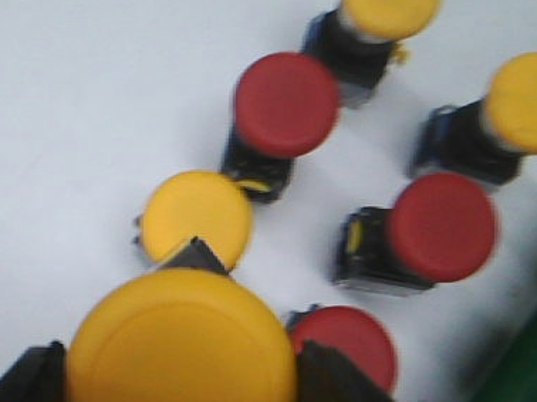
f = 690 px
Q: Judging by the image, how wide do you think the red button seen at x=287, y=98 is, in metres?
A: 0.036 metres
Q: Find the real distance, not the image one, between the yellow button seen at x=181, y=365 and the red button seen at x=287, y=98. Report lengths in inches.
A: 6.0 inches
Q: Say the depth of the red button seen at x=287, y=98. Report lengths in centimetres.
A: 24.6 centimetres
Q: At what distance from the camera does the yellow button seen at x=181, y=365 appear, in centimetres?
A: 11.5 centimetres
